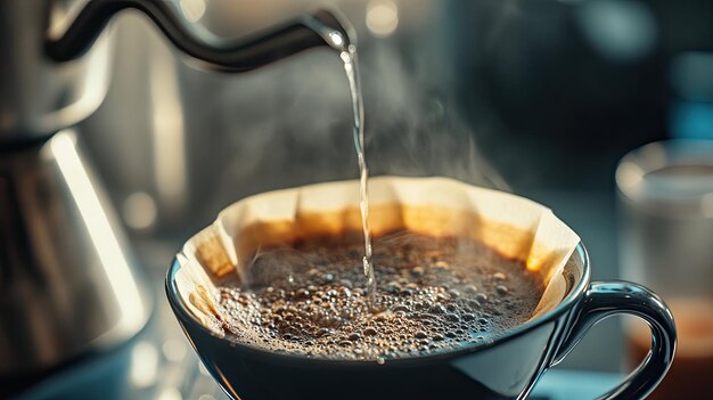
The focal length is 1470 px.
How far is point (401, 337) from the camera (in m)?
0.371
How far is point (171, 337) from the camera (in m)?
0.515
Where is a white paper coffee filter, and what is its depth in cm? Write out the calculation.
Location: (387, 214)
Opposite edges: (182, 249), (565, 225)
Apparent size = sqrt((565 - 182)^2 + (249 - 225)^2) = 384 px
Physical size: about 10.5 cm
Depth = focal length * physical size / apparent size = 1470 * 10.5 / 384 = 40.2 cm
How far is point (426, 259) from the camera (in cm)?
41.3
